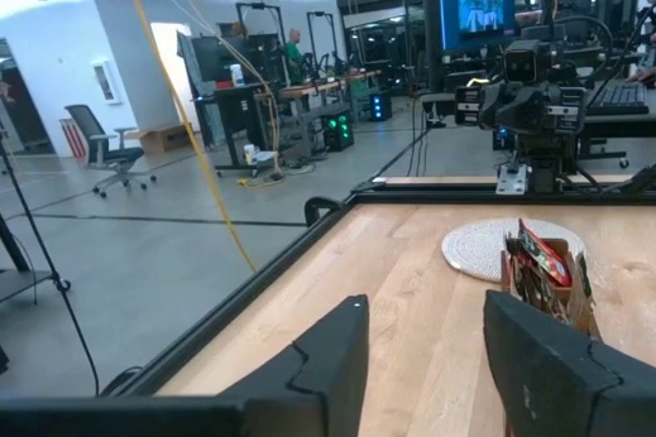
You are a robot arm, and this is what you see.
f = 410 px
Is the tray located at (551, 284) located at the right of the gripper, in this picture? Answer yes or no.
yes
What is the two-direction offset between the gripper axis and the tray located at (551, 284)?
right 145 millimeters, then down 122 millimeters
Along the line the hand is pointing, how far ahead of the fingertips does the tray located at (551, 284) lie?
247 millimeters
